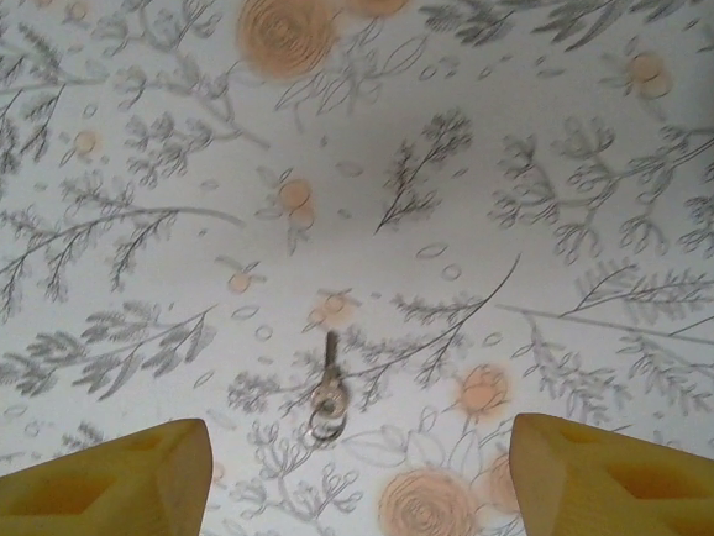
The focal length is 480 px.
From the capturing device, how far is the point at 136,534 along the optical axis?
0.065 m

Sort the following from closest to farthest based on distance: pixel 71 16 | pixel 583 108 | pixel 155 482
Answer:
pixel 155 482 → pixel 583 108 → pixel 71 16

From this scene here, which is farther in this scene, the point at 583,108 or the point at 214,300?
the point at 214,300

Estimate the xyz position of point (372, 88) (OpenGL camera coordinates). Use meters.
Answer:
(0.006, 0.070, -0.186)

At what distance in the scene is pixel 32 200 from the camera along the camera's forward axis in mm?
206

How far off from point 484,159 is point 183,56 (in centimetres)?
12.9

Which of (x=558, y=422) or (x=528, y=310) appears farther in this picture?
(x=528, y=310)

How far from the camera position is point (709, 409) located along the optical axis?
0.180 m

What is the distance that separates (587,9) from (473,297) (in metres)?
0.115

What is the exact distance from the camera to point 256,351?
199mm

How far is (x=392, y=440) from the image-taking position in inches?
7.67

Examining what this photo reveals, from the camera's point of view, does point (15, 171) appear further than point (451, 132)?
Yes

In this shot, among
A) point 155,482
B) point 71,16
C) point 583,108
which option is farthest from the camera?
point 71,16

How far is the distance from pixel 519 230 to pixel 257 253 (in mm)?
103

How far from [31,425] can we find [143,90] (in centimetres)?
15.5

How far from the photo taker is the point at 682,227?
0.176 meters

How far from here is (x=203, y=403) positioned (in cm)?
20.3

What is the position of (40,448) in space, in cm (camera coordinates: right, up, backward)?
(-14.1, -8.1, -21.4)

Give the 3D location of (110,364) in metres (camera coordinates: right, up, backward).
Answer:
(-0.106, -0.042, -0.207)

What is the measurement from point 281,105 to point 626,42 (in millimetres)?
132

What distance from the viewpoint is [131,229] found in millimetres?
202

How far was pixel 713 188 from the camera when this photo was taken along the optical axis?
17.4 cm

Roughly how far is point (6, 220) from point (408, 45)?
18.7cm
